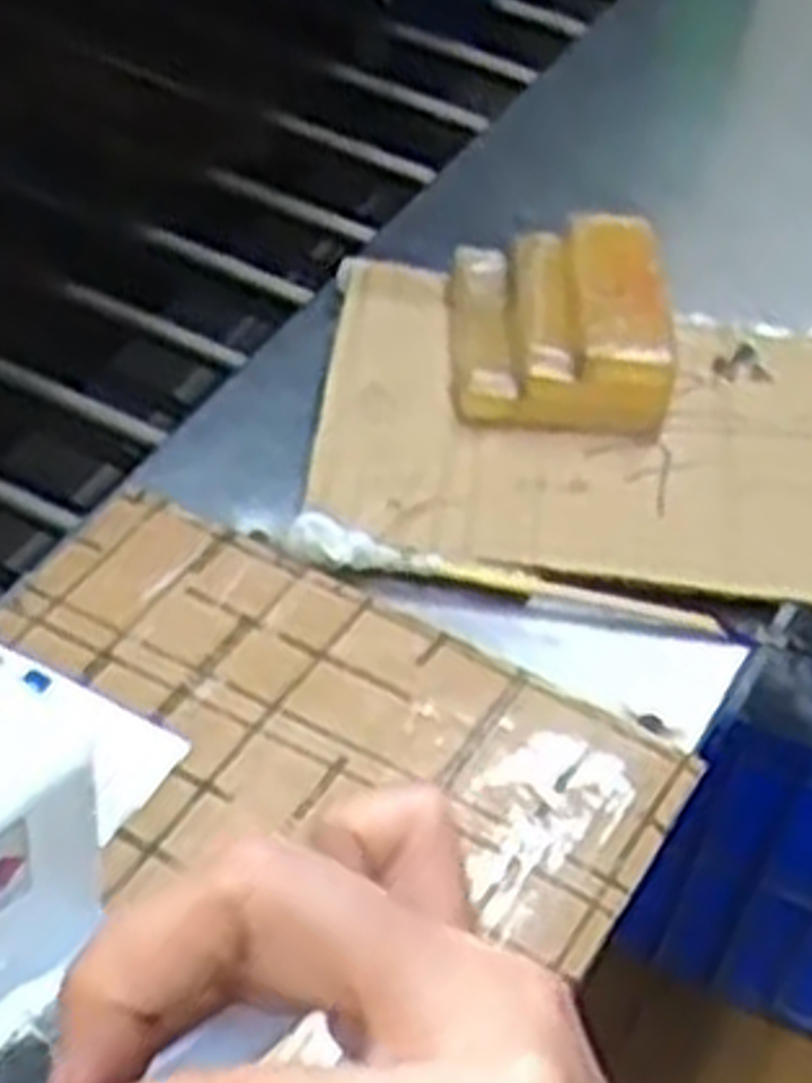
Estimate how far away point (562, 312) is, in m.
0.680
